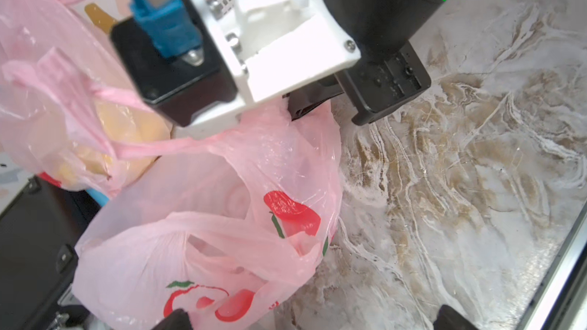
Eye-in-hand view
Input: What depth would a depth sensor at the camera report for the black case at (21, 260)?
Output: ~305 mm
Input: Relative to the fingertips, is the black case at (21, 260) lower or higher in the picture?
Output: higher
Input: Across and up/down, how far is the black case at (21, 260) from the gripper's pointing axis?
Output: left 363 mm; down 132 mm
